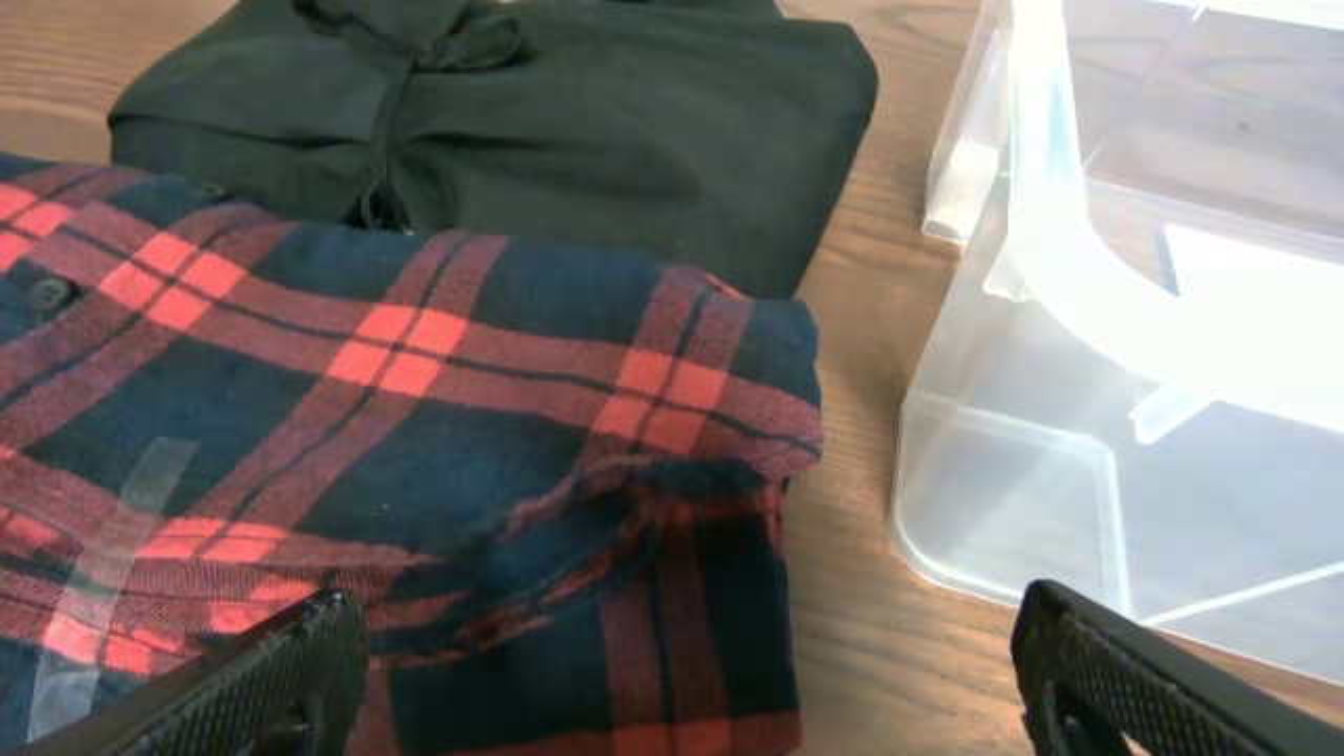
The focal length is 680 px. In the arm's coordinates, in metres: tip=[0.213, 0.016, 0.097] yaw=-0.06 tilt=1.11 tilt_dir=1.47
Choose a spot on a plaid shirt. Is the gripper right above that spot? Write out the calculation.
Plaid shirt: at (477, 429)
Where the gripper would land: (635, 733)
Offset right in the image ≈ -0.046 m
Offset up in the image ≈ 0.068 m
Image right, in the arm's axes = (cos(yaw), sin(yaw)) = (cos(-0.06), sin(-0.06)) = (0.998, -0.060)
Image up, in the arm's axes = (-sin(yaw), cos(yaw)) = (0.060, 0.998)
Move = offset right * image right + offset up * image up = -0.046 * (0.998, -0.060) + 0.068 * (0.060, 0.998) = (-0.042, 0.071) m
New position = tip + move = (0.213, 0.016) + (-0.042, 0.071) = (0.171, 0.087) m
Length of the move = sqrt((-0.042)^2 + 0.071^2) = 0.082 m
Lined up (within 0.02 m)? 0.082 >= 0.02, so no
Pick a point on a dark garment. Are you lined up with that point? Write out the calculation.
Dark garment: at (641, 124)
Where the gripper would land: (635, 733)
Offset right in the image ≈ -0.008 m
Offset up in the image ≈ 0.203 m
Image right, in the arm's axes = (cos(yaw), sin(yaw)) = (cos(-0.06), sin(-0.06)) = (0.998, -0.060)
Image up, in the arm's axes = (-sin(yaw), cos(yaw)) = (0.060, 0.998)
Move = offset right * image right + offset up * image up = -0.008 * (0.998, -0.060) + 0.203 * (0.060, 0.998) = (0.004, 0.203) m
New position = tip + move = (0.213, 0.016) + (0.004, 0.203) = (0.217, 0.219) m
Length of the move = sqrt(0.004^2 + 0.203^2) = 0.203 m
Lined up (within 0.02 m)? 0.203 >= 0.02, so no
